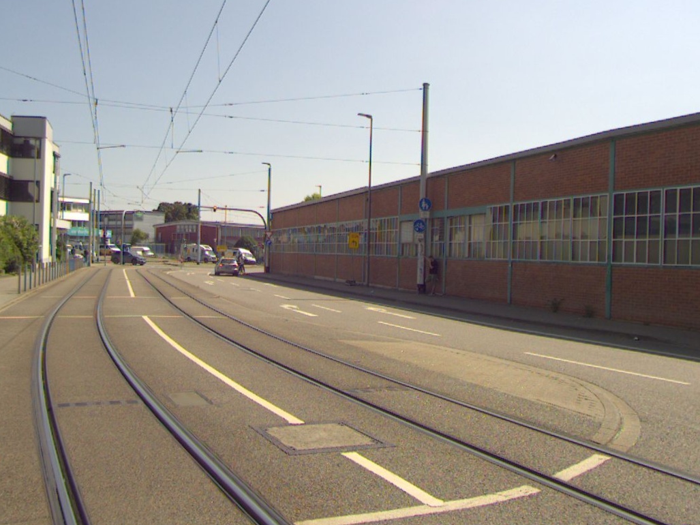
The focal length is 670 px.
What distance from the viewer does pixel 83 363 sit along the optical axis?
27.4 ft

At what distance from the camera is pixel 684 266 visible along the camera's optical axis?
18.5 m

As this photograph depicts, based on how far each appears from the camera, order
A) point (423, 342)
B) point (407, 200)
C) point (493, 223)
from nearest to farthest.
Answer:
point (423, 342)
point (493, 223)
point (407, 200)

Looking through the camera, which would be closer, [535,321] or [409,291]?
[535,321]

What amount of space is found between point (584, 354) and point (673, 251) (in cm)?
886

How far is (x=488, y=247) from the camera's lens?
2672cm

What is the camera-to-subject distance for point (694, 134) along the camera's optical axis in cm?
1829

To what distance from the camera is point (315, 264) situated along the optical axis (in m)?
48.0

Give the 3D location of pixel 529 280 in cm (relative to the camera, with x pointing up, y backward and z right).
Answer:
(-59, -2404, 598)

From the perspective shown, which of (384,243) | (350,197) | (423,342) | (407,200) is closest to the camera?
(423,342)

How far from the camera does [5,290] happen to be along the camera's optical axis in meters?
20.1

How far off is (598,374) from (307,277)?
3214 cm

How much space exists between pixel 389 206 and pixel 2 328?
25.8 metres

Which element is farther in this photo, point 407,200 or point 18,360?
point 407,200

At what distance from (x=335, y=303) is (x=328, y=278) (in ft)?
59.7

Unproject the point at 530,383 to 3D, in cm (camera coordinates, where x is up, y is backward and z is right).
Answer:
(-139, -853, 213)

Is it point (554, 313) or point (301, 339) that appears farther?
point (554, 313)

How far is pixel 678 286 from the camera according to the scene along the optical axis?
1869 centimetres

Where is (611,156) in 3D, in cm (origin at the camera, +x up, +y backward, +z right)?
(294, -2054, 737)

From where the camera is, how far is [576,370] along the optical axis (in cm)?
1003

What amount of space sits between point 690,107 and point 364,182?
21.7m

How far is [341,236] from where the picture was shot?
42559mm

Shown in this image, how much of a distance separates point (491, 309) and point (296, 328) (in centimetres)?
1026
